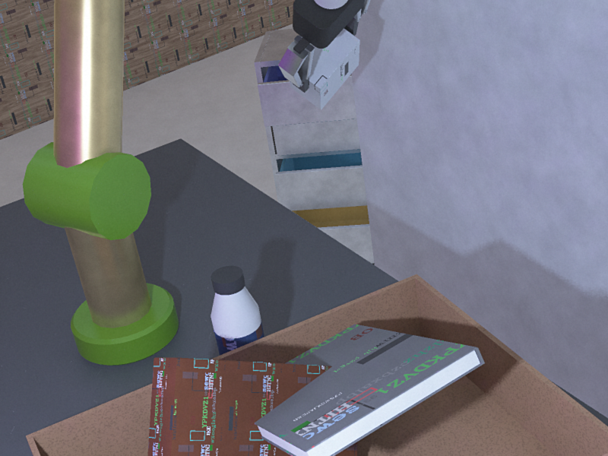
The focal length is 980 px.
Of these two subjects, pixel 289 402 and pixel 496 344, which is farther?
pixel 496 344

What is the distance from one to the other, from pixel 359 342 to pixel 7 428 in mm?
375

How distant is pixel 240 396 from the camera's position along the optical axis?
771 mm

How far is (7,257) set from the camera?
1.28 m

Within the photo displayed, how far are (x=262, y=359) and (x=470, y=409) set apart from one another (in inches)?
7.83

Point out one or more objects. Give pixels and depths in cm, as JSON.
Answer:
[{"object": "book", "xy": [362, 387], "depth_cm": 74.3}]

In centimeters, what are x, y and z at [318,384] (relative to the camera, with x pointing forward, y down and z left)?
(79.8, 12.8, -1.1)

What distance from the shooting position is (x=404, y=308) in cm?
98.1

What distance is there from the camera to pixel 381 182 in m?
1.73

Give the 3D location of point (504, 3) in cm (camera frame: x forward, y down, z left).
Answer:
(128.5, -29.5, -26.3)

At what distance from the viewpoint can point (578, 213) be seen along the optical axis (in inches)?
51.89

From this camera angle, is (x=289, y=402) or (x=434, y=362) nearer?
(x=434, y=362)

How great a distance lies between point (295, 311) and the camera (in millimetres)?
1081

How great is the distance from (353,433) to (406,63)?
94.0cm

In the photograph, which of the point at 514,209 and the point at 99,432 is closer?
the point at 99,432

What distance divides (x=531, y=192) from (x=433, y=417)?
57.4 centimetres

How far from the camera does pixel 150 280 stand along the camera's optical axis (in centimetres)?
118.0

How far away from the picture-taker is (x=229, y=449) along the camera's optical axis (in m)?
0.76
